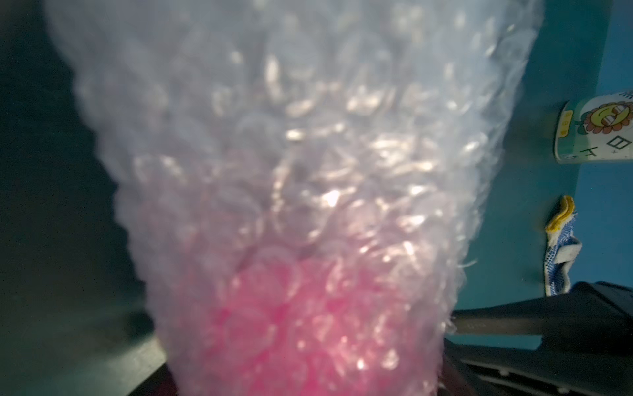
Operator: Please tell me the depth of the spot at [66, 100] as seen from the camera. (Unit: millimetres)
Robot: 75mm
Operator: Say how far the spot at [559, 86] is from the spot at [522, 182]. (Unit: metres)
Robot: 0.124m
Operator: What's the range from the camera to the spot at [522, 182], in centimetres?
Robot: 26.5cm
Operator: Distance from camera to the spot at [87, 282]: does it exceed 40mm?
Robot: yep
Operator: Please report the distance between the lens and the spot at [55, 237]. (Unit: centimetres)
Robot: 7.9cm
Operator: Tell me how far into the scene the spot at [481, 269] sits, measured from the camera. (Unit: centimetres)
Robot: 24.9cm
